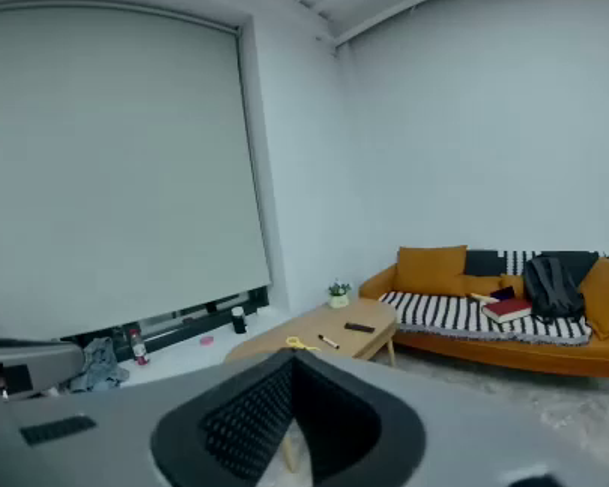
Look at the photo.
farther target (pixel (390, 149), pixel (87, 284)) ... Pixel (390, 149).
3D distance between pixel (245, 269) and pixel (402, 346) ... 1.27 metres.
pixel (251, 335) depth estimate ... 1.31 metres.
sensor-to-pixel (239, 283) distance ... 1.40 metres.
